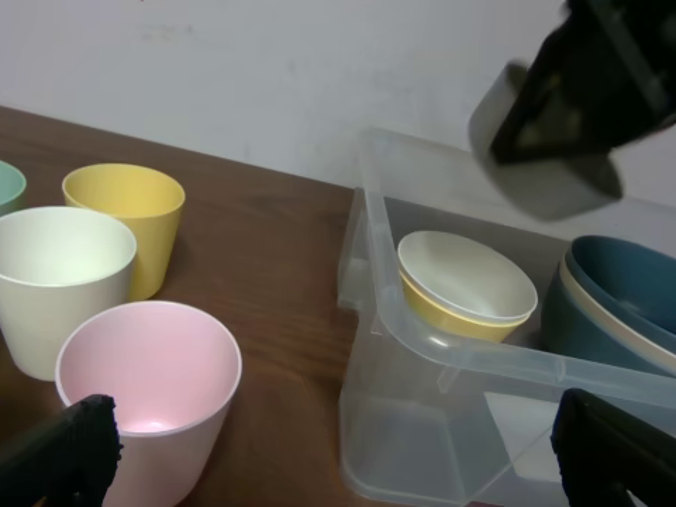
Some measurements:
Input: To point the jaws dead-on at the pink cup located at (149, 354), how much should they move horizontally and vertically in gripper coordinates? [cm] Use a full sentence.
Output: It's 9.2 cm left and 7.9 cm down in the gripper's frame.
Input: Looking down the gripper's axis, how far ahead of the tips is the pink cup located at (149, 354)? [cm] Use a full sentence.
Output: To be level with the pink cup located at (149, 354), the gripper must still advance 11.9 cm.
